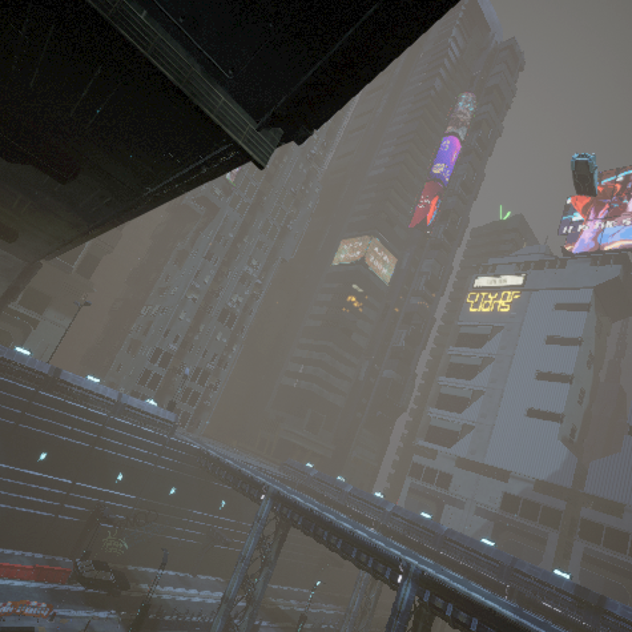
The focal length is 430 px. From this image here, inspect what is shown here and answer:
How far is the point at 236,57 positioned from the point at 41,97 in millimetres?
5559

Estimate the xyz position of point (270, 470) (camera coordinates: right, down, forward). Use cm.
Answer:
(-537, 1846, 4953)

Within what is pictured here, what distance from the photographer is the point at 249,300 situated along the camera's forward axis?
64596 millimetres

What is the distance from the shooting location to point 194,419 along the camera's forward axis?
194ft

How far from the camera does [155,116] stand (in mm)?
9015

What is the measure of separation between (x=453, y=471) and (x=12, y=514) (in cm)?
5641

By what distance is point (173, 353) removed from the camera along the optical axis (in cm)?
5537

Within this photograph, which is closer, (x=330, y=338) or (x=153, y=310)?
(x=153, y=310)

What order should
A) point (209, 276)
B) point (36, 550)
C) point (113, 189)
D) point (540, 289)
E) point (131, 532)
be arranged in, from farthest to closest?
point (540, 289)
point (209, 276)
point (131, 532)
point (36, 550)
point (113, 189)

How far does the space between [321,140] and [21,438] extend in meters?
59.2

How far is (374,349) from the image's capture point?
79.1 metres

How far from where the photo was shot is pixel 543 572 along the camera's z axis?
30.5 m

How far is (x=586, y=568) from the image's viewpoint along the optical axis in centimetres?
4827

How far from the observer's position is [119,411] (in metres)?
38.2

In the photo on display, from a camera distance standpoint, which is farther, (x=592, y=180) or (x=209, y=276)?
(x=209, y=276)

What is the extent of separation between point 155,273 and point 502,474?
62.4m

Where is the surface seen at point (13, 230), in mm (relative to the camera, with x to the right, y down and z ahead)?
(-15809, -4374, 22819)

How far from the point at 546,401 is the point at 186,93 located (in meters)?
66.6

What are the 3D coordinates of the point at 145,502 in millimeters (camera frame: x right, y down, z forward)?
(-16033, 17632, 39182)

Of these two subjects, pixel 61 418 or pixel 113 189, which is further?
pixel 61 418

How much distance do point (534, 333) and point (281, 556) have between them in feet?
166

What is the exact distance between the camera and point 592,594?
2812 cm

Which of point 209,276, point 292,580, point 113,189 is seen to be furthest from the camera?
point 209,276
